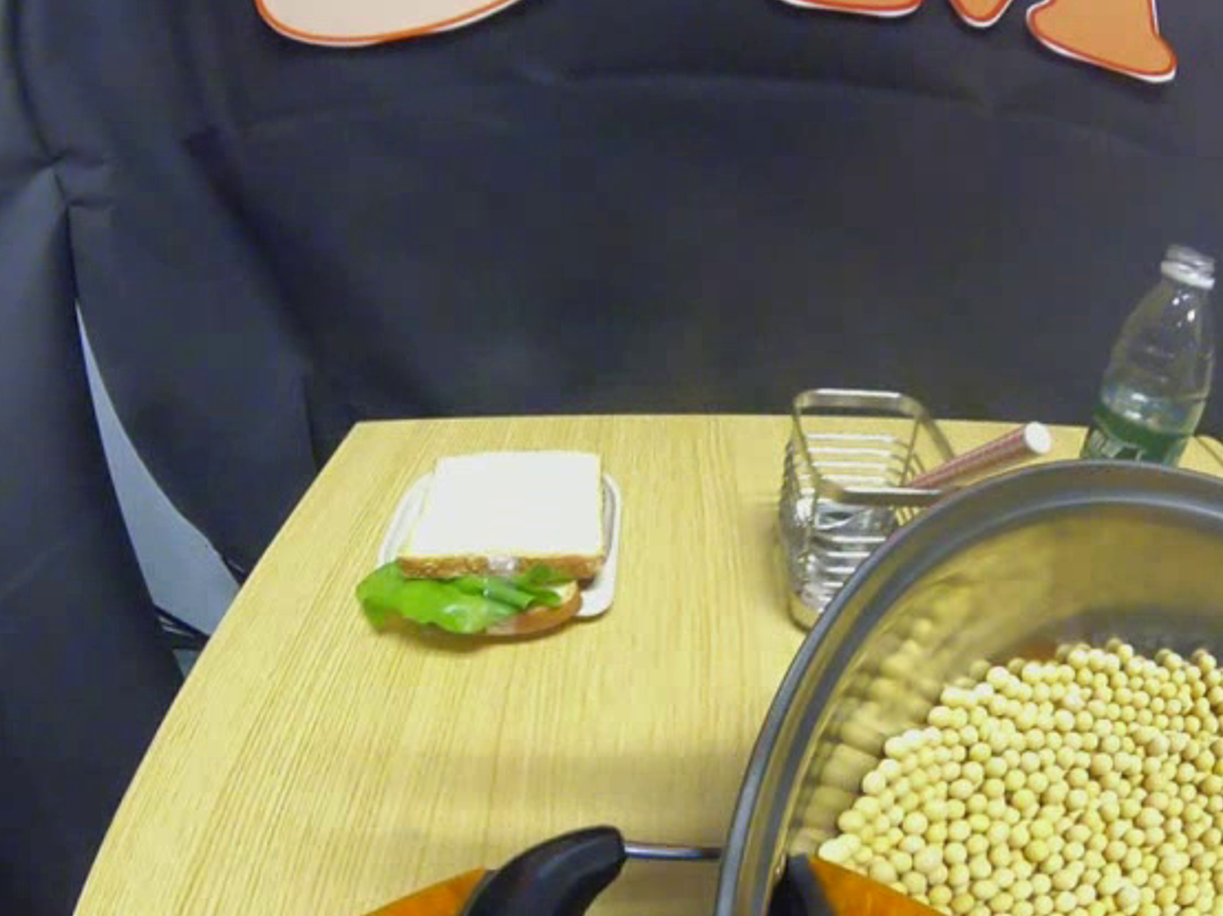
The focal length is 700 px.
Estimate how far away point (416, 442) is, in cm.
53.6
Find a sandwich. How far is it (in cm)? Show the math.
Position in the image: (500, 552)
Opposite edges: (400, 544), (605, 544)
Apparent size = 605 − 400 = 205 px
Physical size ≈ 10.4 cm
Distance = focal length × physical size / apparent size = 700 × 10.4 / 205 = 35.5 cm
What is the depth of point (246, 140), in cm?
47.7
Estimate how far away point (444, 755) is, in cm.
29.3
